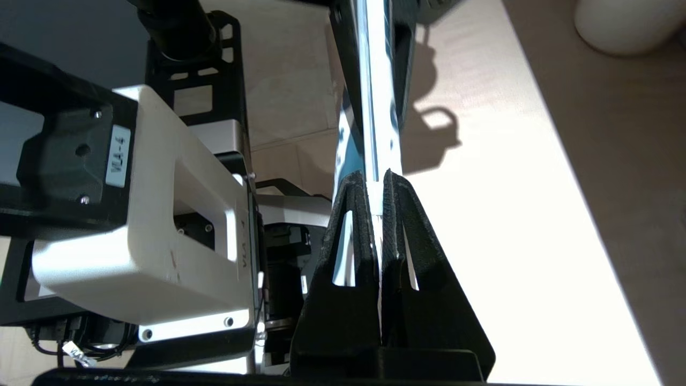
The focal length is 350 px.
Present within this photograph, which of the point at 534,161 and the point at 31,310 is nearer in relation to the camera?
the point at 534,161

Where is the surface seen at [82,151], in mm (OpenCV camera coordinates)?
(-156, -26, 206)

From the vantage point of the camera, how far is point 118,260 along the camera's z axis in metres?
0.203

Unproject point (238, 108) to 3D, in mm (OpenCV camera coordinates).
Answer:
(-157, -127, 517)

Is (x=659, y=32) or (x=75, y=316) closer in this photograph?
(x=659, y=32)

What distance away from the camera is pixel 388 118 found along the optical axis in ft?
0.440

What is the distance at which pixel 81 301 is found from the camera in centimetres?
24.6

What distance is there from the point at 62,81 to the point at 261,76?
1.391 m

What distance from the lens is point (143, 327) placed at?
1.334 ft

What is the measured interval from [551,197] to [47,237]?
1.229 ft

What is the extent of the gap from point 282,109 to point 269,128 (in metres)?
0.103

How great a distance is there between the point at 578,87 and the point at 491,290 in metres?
0.229

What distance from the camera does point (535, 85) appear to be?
1.173ft

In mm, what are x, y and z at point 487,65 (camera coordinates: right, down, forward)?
(155, -139, 375)

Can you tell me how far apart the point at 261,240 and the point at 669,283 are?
46.3cm

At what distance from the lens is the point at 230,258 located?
39.5cm

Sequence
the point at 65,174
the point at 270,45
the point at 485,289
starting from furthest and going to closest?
the point at 270,45 > the point at 485,289 > the point at 65,174

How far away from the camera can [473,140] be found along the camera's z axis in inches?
13.55

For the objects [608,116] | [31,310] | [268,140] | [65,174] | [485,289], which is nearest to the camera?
[65,174]

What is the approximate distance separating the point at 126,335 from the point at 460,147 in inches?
17.07

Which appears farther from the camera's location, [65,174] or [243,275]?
[243,275]

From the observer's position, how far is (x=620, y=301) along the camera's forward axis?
0.274 m

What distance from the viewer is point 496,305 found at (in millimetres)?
286
